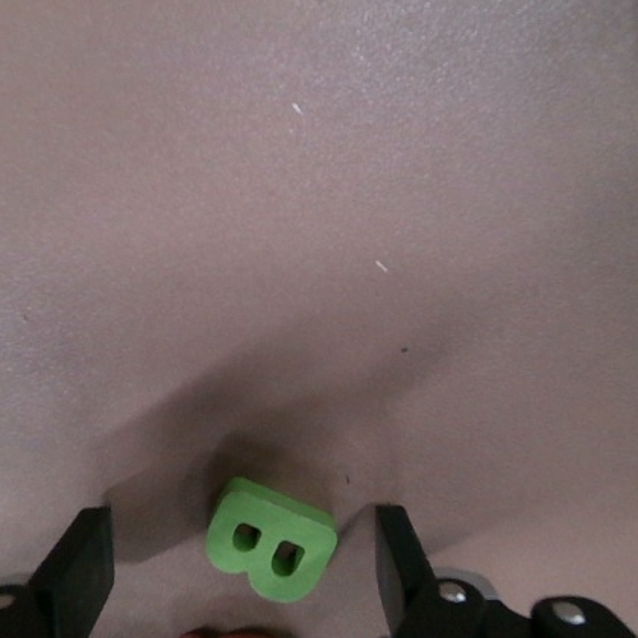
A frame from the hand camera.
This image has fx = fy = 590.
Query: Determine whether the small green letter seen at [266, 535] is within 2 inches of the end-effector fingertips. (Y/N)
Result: Y.
